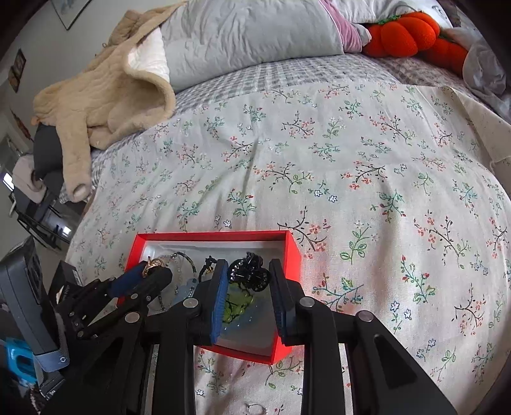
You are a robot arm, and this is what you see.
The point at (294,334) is 9.6 cm above the bed.
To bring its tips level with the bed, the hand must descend 5.6 cm.
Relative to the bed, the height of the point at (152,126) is 5.8 cm.
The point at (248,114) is 1.8 cm above the bed.
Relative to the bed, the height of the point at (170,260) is 2.9 cm.
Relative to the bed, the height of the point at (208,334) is 11.0 cm.
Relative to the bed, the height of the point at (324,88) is 3.2 cm.
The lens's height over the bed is 17.6 cm.
